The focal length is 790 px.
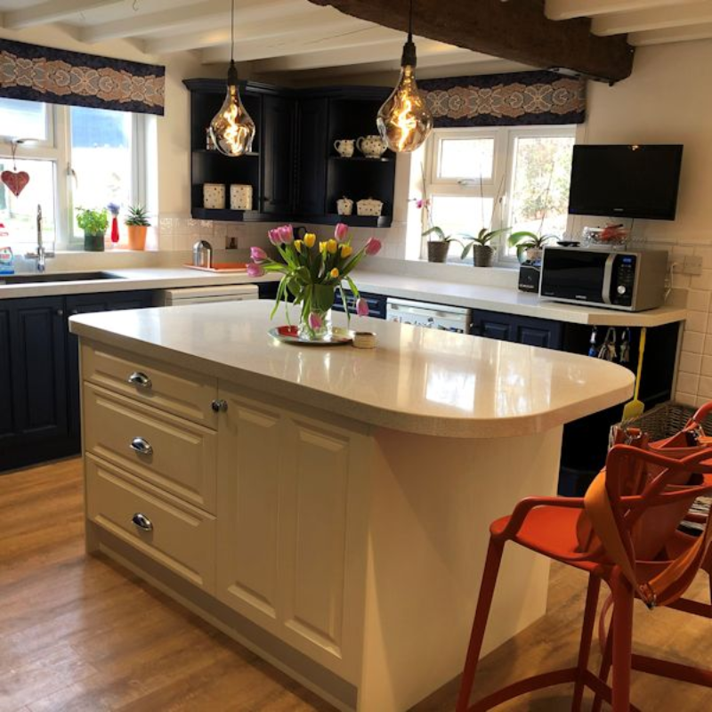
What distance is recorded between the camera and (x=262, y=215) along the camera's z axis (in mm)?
5191

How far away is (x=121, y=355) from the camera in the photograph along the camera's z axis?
2.77 metres

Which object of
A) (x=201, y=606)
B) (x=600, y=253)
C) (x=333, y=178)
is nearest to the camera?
(x=201, y=606)

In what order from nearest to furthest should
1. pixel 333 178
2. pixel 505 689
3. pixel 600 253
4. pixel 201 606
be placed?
pixel 505 689, pixel 201 606, pixel 600 253, pixel 333 178

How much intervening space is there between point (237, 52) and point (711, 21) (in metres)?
2.69

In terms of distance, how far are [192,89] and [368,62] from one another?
1.13 meters

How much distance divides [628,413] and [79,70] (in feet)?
11.5

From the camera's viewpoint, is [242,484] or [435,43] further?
[435,43]

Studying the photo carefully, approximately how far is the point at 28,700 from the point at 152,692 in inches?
13.2

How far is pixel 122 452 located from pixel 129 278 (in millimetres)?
1780

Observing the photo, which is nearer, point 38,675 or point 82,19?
point 38,675

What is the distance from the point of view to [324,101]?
16.8ft

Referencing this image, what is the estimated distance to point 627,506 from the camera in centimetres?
157

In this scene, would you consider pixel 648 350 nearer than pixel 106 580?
No

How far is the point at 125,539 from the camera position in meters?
2.86

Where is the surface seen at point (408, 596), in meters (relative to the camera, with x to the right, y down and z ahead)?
(0.14, 0.66, 2.14)

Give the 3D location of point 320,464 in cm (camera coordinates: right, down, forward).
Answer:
(-9, 29, 209)

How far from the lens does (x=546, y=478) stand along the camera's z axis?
2.52 metres

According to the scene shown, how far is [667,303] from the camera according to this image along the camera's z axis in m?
4.05

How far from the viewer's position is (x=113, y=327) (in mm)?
2779

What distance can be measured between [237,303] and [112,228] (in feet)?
6.32

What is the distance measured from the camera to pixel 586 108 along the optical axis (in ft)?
13.9

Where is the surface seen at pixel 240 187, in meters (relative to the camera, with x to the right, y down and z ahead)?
(-0.74, -1.09, 5.06)
